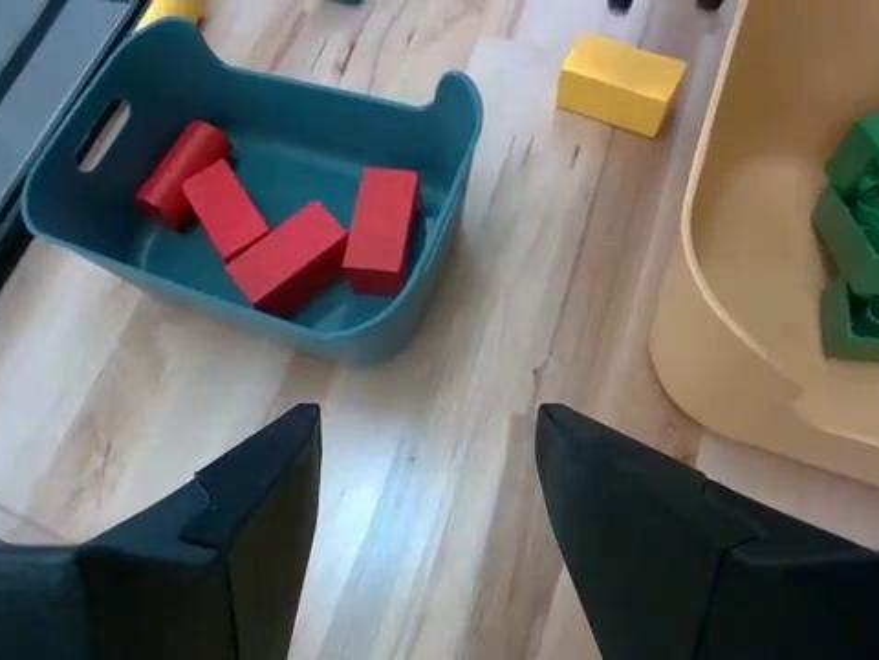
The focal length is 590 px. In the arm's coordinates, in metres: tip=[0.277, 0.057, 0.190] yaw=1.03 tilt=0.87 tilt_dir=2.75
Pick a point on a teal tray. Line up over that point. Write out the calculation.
Teal tray: pixel (314, 131)
Spot straight below the gripper: (465, 571)
Error right in the image ~ -0.069 m
Error up in the image ~ 0.236 m
Image right, in the arm's axes = (cos(yaw), sin(yaw)) = (cos(1.03), sin(1.03)) = (0.515, 0.857)
Image up, in the arm's axes = (-sin(yaw), cos(yaw)) = (-0.857, 0.515)
Move = error right * image right + error up * image up = -0.069 * (0.515, 0.857) + 0.236 * (-0.857, 0.515) = (-0.238, 0.062) m
Target = tip + move = (0.277, 0.057) + (-0.238, 0.062) = (0.039, 0.119) m
Length of the move = sqrt((-0.238)**2 + 0.062**2) = 0.246 m
Lined up before the move (within 0.02 m)? 0.246 >= 0.02, so no
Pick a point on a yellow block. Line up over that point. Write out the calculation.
Yellow block: pixel (618, 79)
Spot straight below the gripper: (465, 571)
Error right in the image ~ 0.101 m
Error up in the image ~ 0.237 m
Image right, in the arm's axes = (cos(yaw), sin(yaw)) = (cos(1.03), sin(1.03)) = (0.515, 0.857)
Image up, in the arm's axes = (-sin(yaw), cos(yaw)) = (-0.857, 0.515)
Move = error right * image right + error up * image up = 0.101 * (0.515, 0.857) + 0.237 * (-0.857, 0.515) = (-0.151, 0.209) m
Target = tip + move = (0.277, 0.057) + (-0.151, 0.209) = (0.126, 0.266) m
Length of the move = sqrt((-0.151)**2 + 0.209**2) = 0.258 m
Lined up before the move (within 0.02 m)? 0.258 >= 0.02, so no
